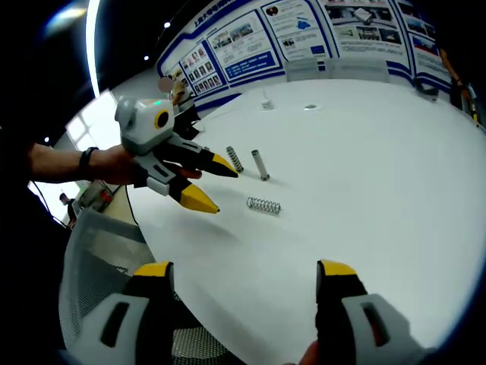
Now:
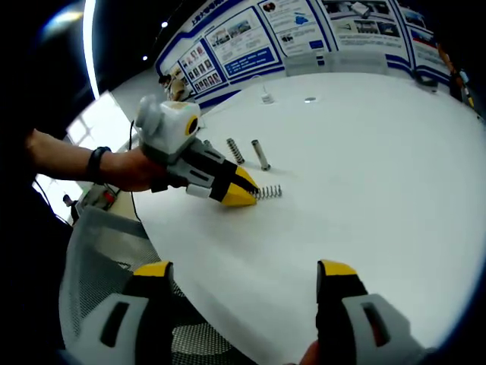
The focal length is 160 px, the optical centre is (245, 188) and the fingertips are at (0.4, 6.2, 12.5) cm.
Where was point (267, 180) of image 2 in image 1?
[266, 189]
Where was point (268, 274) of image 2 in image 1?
[266, 278]
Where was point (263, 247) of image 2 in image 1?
[262, 253]
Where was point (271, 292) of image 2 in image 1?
[268, 295]
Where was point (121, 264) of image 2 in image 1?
[119, 268]
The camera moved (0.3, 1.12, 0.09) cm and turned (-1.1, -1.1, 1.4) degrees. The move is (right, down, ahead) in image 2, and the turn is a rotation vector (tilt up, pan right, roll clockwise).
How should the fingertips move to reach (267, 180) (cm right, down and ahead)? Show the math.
Match in image 1: (266, 189)
Lens distortion: small
Corrected for the turn = (266, 189) rotated by (1.1, 1.1, -1.4) degrees = (269, 185)
Shift in y = 185 - 180 = 5 px, too small to triangulate
Depth ≈ 25.8 cm
Right of the camera = (x - centre x) * depth / focal length = (267 - 245) * 25.8 / 160 = 3.5 cm
Down from the camera = (y - centre y) * depth / focal length = (180 - 188) * 25.8 / 160 = -1.3 cm
From the fingertips = (right, down, depth) - fingertips = (3.5, -1.3, 25.8) - (0.4, 6.2, 12.5) = (3.1, -7.5, 13.3) cm
Between the fingers? no
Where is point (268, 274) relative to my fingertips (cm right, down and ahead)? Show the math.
Match in image 1: (266, 278)
Lens distortion: too large to triangulate
Depth ≈ 15.4 cm
Right of the camera ≈ 2.5 cm
Down from the camera ≈ 9.3 cm
From the fingertips = (right, down, depth) - fingertips = (2.5, 9.3, 15.4) - (0.4, 6.2, 12.5) = (2.1, 3.1, 2.9) cm
Between the fingers? no
